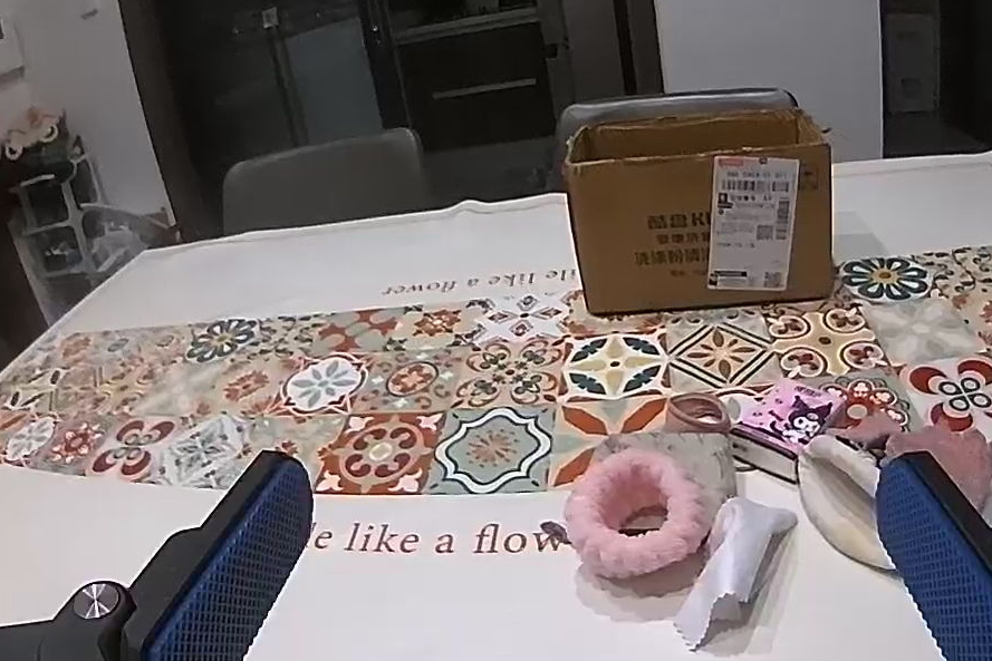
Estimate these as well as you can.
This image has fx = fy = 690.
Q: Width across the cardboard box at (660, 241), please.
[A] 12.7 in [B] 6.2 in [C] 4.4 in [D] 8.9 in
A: D
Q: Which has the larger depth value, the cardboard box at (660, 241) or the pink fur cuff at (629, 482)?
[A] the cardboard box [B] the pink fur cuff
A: A
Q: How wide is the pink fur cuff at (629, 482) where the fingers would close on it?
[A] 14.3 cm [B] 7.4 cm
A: B
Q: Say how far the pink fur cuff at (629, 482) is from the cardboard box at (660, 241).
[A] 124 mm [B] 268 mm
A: B
